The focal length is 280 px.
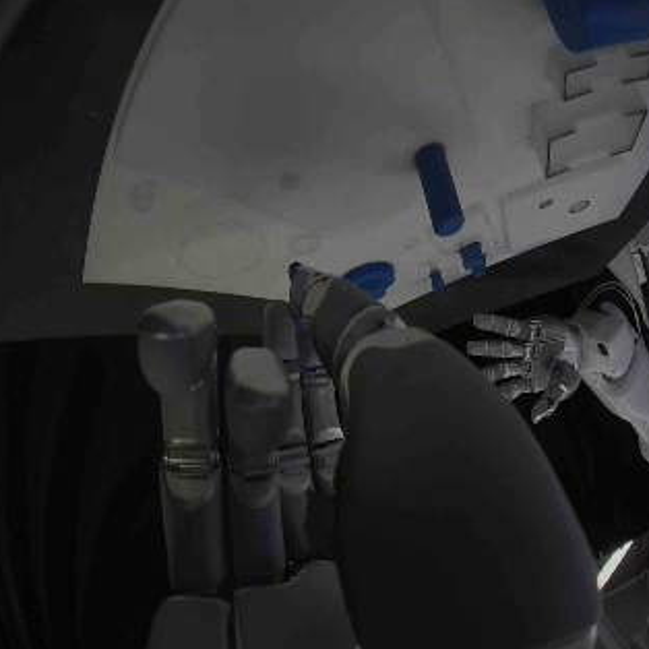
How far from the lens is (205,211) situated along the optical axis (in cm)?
14.1

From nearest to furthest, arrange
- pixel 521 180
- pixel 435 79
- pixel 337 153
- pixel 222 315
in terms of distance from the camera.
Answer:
pixel 435 79 → pixel 337 153 → pixel 521 180 → pixel 222 315

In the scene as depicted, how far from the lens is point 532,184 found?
0.556 feet

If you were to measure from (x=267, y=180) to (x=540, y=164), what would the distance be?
0.167 meters

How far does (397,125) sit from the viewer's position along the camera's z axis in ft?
0.381

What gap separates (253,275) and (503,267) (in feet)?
1.075

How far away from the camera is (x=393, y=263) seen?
277mm

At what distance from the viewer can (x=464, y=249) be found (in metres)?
0.260

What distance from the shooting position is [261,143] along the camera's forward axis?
10.9 cm

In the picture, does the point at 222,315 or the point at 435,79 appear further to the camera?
the point at 222,315

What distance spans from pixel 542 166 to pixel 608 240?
33.7 cm

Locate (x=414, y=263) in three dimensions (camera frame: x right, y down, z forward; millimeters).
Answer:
(94, -54, 288)

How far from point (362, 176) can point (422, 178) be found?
32 millimetres

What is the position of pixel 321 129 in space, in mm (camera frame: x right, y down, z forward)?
(-3, -66, 111)

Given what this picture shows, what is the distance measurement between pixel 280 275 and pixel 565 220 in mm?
294

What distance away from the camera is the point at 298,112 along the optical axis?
0.101 meters

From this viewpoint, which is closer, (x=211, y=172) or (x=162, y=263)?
(x=211, y=172)

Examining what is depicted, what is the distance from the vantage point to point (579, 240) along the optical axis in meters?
0.280

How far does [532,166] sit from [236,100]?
182 mm

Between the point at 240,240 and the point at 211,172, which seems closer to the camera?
the point at 211,172

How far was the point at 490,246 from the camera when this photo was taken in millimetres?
273

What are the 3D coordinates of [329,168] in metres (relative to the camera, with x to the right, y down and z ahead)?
(0.001, -0.062, 0.135)

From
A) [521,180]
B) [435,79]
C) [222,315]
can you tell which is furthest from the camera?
[222,315]
